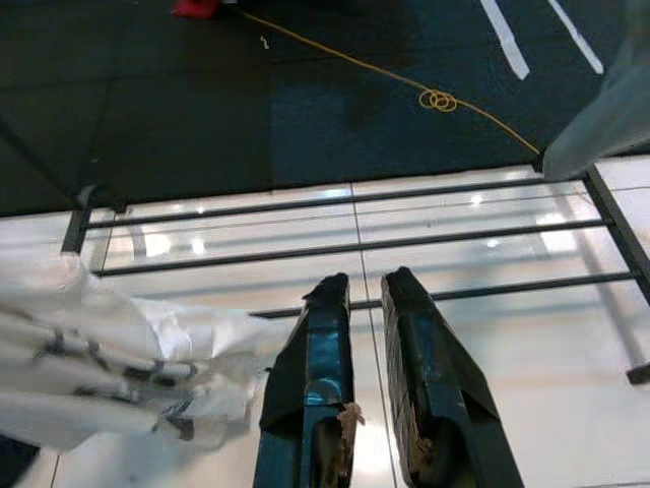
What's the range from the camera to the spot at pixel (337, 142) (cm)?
Around 97.3 cm.
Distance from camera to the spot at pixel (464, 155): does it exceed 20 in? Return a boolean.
True
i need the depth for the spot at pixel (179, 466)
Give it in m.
It's about 0.646 m away.
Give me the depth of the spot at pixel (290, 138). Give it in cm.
Somewhere near 98.9 cm.
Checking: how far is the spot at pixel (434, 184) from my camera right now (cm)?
Its depth is about 91.2 cm.
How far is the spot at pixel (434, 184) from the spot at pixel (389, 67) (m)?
It's about 0.399 m.
